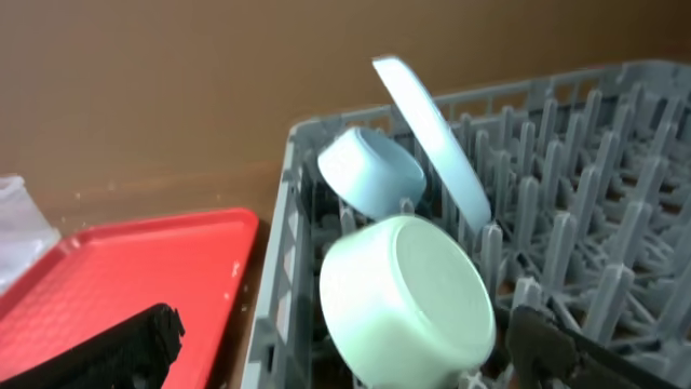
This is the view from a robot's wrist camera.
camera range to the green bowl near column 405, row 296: 7.1 in
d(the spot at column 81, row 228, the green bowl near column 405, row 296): 22.2 in
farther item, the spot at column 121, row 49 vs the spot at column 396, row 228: the spot at column 121, row 49
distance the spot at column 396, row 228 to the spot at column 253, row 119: 17.3 in
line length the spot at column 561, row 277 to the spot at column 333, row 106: 16.1 in
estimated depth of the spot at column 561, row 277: 10.8 in
